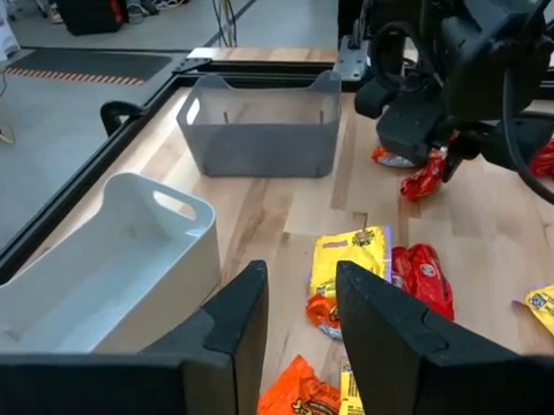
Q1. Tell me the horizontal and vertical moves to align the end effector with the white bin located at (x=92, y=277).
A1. Left 193 mm and down 141 mm.

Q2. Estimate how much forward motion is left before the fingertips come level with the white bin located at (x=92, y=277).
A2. 242 mm.

